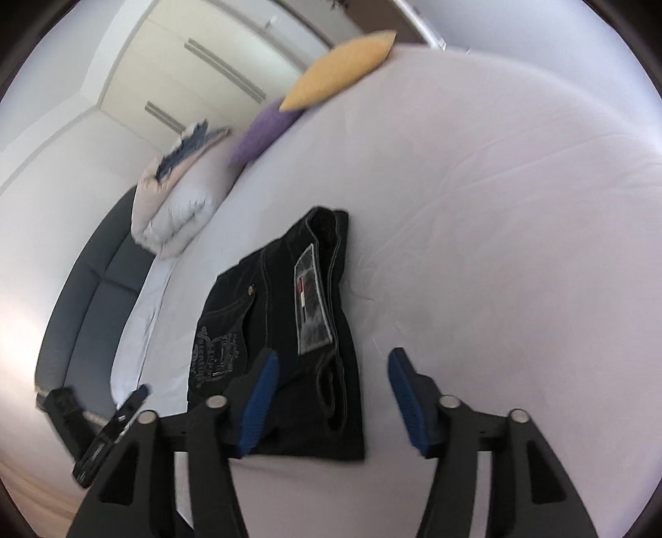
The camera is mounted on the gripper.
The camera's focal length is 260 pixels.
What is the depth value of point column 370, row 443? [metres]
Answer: 0.140 m
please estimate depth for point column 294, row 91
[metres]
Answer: 0.774 m
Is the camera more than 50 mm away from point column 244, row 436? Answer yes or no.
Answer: yes
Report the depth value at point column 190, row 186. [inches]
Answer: 40.1 in
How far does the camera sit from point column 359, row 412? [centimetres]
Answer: 15.5 cm
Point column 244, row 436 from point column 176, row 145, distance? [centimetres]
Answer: 158.9 cm
